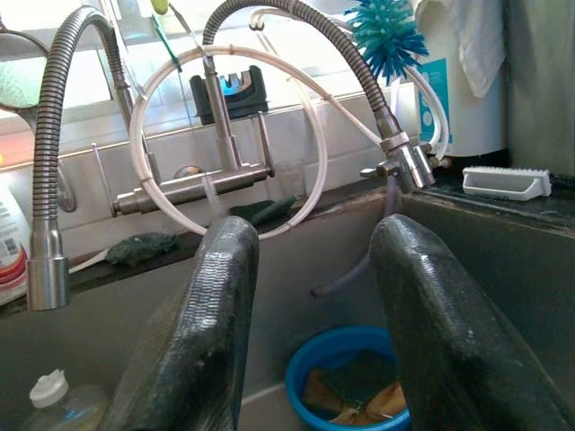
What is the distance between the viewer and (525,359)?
0.055 meters

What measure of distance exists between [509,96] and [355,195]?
0.208 meters

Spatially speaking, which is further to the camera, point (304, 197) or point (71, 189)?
point (304, 197)

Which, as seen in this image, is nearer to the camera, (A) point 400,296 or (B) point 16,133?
(A) point 400,296

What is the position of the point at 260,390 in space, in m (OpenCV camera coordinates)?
(-0.039, 0.235, 0.472)

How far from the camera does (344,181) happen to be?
1.697 feet

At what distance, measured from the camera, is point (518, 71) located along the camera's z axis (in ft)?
1.235

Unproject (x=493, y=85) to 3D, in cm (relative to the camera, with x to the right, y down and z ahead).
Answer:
(22.7, -14.2, 39.8)

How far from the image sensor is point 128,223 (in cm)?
42.3

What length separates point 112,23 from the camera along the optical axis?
13.42 inches

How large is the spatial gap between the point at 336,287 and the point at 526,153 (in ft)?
0.889

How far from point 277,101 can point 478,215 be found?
27.8 cm

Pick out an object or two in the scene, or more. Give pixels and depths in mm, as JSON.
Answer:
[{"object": "bowl", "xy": [350, 386], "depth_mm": 437}]

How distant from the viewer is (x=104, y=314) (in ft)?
1.237

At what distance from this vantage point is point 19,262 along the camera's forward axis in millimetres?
362

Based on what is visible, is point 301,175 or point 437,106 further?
point 301,175

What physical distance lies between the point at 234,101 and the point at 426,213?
0.899ft

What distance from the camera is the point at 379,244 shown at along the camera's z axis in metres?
0.094
